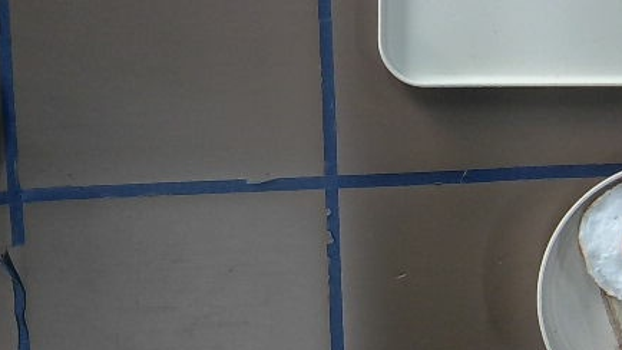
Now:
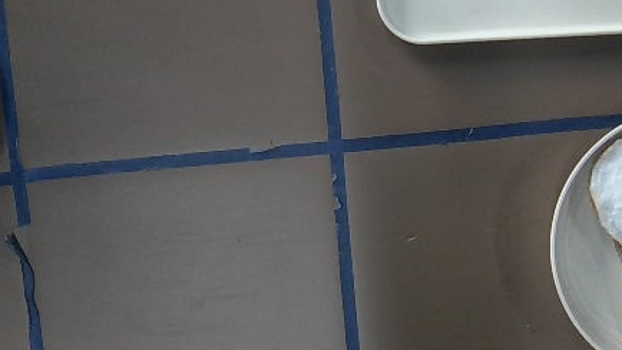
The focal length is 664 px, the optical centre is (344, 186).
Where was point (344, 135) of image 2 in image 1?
[340, 171]
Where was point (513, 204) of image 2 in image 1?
[503, 247]
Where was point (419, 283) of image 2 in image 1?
[407, 320]
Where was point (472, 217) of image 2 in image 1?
[462, 258]
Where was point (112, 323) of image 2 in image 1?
[101, 346]
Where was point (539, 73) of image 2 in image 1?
[534, 120]
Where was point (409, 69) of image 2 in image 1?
[407, 110]
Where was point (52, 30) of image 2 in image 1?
[56, 54]
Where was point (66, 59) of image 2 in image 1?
[69, 83]
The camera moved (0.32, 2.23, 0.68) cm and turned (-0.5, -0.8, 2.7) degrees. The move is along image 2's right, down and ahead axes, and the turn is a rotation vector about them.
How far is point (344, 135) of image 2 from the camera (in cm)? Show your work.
In image 1: (340, 171)
Lens distortion: small
Corrected for the turn = (340, 171) rotated by (0.5, 0.8, -2.7) degrees = (348, 165)
Parallax in y = 165 - 135 = 30 px
Pixels from centre = 165 - 186 = -21 px
Depth = (focal length · move down - pixels from centre · move ahead) / parallax = (664 · 2.23 - (-21) · 0.68) / 30 = (1480.72 - (-14.28)) / 30 = 1495 / 30 = 49.8 cm
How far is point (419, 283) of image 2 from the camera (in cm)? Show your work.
In image 1: (407, 320)
Lens distortion: small
Corrected for the turn = (407, 320) rotated by (0.5, 0.8, -2.7) degrees = (422, 311)
Parallax in y = 311 - 283 = 28 px
Pixels from centre = 311 - 186 = 125 px
Depth = (focal length · move down - pixels from centre · move ahead) / parallax = (664 · 2.23 - 125 · 0.68) / 28 = (1480.72 - 85) / 28 = 1395.72 / 28 = 49.8 cm
